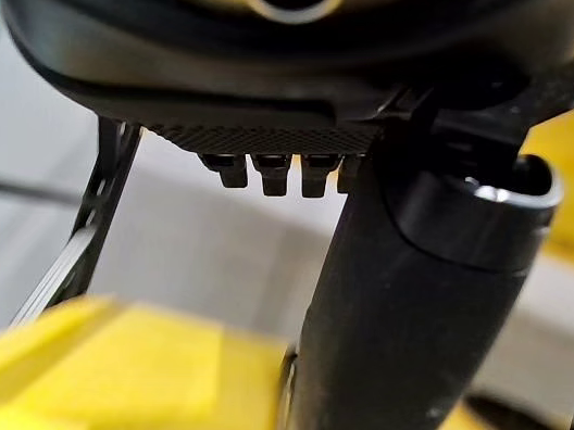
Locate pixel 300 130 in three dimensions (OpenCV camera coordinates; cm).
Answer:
(0.3, -1.8, 7.1)

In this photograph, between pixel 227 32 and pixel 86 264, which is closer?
pixel 227 32

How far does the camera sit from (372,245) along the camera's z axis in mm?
67

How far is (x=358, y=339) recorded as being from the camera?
76 millimetres

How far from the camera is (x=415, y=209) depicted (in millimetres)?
61

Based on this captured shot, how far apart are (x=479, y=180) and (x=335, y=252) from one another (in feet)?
0.113

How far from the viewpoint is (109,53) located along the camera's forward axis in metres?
0.051

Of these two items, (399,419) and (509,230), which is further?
(399,419)

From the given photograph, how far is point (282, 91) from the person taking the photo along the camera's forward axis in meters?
0.055

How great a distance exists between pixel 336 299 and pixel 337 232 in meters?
0.016

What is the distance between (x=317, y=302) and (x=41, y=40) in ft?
0.243

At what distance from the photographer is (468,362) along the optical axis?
0.071m

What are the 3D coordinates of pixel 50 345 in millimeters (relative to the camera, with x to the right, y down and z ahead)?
(-248, 138, 356)

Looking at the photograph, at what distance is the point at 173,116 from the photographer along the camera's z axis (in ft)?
0.213

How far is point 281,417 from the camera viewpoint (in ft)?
1.146

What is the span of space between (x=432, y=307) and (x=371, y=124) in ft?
0.131

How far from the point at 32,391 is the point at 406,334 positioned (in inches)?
13.11

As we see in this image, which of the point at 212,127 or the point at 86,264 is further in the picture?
the point at 86,264

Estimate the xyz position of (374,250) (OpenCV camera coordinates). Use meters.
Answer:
(0.018, 0.007, 0.067)

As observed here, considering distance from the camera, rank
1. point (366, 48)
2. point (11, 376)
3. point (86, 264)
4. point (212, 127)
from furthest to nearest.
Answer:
point (86, 264)
point (11, 376)
point (212, 127)
point (366, 48)

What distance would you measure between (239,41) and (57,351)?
1.362ft

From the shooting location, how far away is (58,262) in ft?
1.630

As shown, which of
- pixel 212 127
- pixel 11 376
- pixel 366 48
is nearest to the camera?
pixel 366 48
